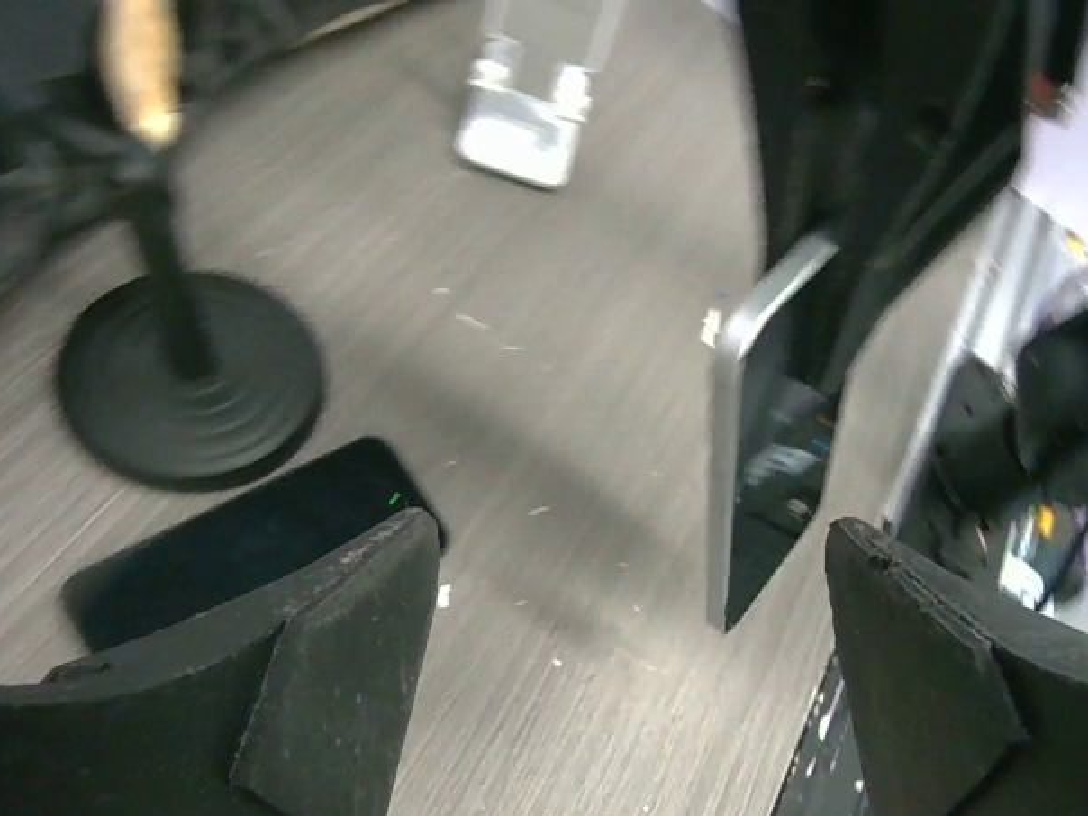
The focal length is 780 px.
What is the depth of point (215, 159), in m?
0.419
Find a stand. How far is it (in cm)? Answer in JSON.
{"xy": [190, 382], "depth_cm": 35.2}
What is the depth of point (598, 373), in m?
0.450
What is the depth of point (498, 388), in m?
0.423
